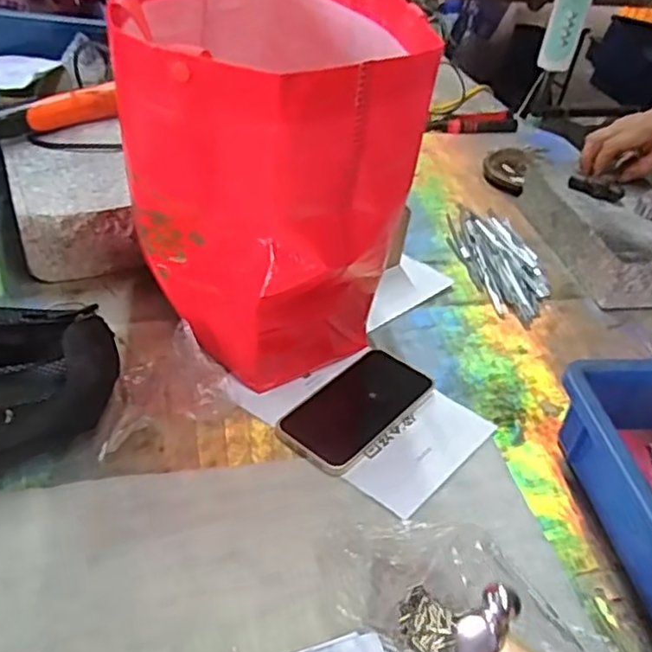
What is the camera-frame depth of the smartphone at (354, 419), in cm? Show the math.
Edges: (300, 454), (411, 366)
Actual size across the line of sight ≈ 12.6 cm
Size in the image = √((411 − 300)² + (454 − 366)²) = 142 px
Focal length ≈ 650 px
Depth = focal length × actual size ÷ size in the image = 650 × 12.6 ÷ 142 = 57.7 cm
